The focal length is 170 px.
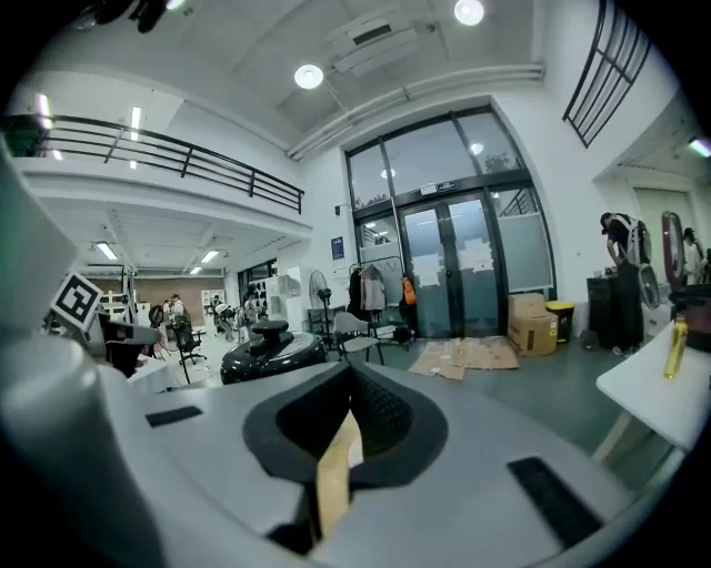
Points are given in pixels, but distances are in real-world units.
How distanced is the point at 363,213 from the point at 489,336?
334.5 cm

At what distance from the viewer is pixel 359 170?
3.56 meters

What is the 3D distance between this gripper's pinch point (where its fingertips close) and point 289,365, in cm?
22.5

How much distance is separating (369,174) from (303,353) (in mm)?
4069

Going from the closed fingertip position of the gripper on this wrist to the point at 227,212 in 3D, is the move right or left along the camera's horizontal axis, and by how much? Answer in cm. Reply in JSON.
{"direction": "left", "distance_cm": 197.4}

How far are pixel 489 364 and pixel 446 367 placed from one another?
21.25 inches

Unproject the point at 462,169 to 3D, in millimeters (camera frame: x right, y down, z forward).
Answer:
(2056, -2092, 2449)

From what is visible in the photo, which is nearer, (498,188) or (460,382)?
(460,382)

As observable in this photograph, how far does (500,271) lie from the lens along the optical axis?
222.1cm

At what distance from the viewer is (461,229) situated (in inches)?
99.97

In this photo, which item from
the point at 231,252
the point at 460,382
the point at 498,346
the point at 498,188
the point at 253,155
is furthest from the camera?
the point at 231,252

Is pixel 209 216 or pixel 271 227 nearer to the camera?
pixel 209 216

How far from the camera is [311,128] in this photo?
3.60 meters

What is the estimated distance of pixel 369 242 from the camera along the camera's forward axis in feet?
11.26

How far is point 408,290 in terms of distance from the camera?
257.7cm

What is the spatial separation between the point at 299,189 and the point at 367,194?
1749mm

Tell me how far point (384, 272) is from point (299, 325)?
2048mm

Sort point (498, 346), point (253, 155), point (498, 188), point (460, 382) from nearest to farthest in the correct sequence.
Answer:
point (460, 382) < point (498, 346) < point (498, 188) < point (253, 155)

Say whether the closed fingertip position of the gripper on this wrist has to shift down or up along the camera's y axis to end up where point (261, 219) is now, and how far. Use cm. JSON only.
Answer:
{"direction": "up", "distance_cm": 118.8}

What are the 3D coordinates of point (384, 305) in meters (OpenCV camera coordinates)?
(0.590, 0.442, 2.982)

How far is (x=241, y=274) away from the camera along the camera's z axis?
573.8cm

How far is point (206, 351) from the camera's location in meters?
3.47

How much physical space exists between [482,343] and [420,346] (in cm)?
100.0

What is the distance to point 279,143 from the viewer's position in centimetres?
330.0

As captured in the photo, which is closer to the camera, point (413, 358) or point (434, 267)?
point (413, 358)

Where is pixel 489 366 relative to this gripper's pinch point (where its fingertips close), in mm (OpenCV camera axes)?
(1607, 947, 1406)

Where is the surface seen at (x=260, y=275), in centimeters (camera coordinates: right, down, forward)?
(-321.0, -19.6, 545.9)
